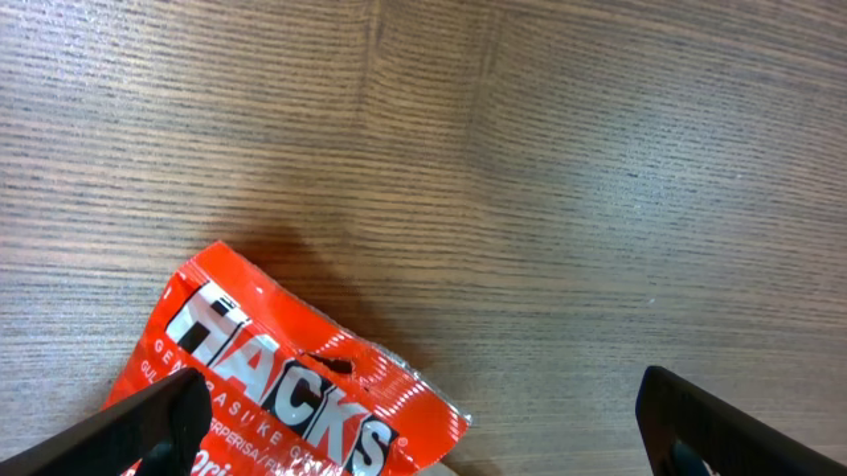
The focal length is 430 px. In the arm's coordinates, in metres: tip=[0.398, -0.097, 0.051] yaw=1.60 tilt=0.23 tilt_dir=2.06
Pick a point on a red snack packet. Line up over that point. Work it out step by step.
Red snack packet: pixel (327, 410)
Where the gripper would land: (383, 273)
Offset right in the picture ≈ -0.022 m
Offset up in the picture ≈ -0.035 m
Picture right, in the arm's axes = (cos(yaw), sin(yaw)) = (cos(1.60), sin(1.60)) = (-0.029, 1.000)
Picture up, in the arm's axes = (-sin(yaw), cos(yaw)) = (-1.000, -0.029)
Move = offset right × picture right + offset up × picture up = -0.022 × (-0.029, 1.000) + (-0.035) × (-1.000, -0.029) = (0.036, -0.021) m
Target = tip + move = (0.398, -0.097) + (0.036, -0.021) = (0.434, -0.118) m
Length of the move = √(0.036² + (-0.021)²) = 0.042 m
Lined up before moving (within 0.02 m)? 0.042 ≥ 0.02, so no
